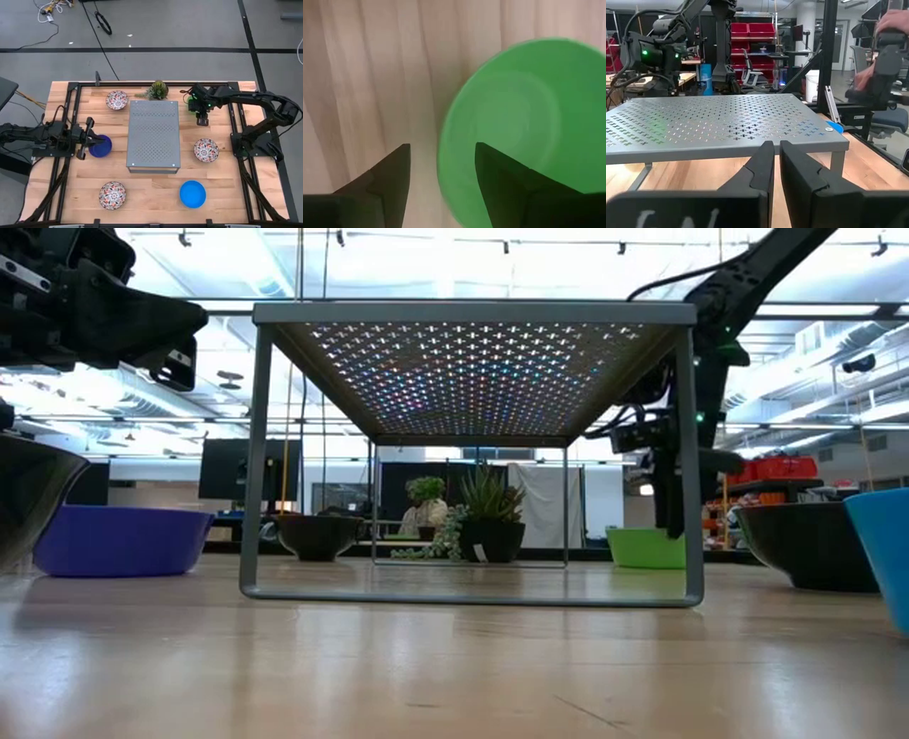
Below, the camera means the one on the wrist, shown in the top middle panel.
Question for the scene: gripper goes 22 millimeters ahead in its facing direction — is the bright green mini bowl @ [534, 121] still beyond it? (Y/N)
Y

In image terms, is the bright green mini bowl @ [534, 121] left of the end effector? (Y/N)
N

